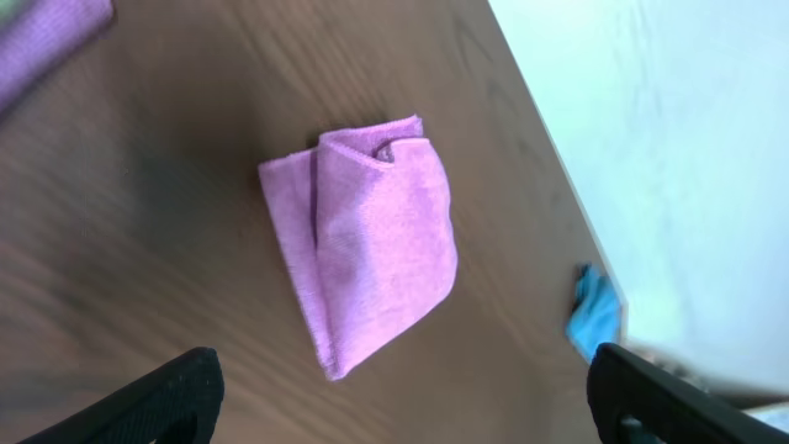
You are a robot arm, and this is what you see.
The left-right offset of the cloth at (358, 191) with respect to the end effector is 2.3 cm to the left.
To be level with the cloth at (358, 191), the gripper must still advance 15.1 cm.
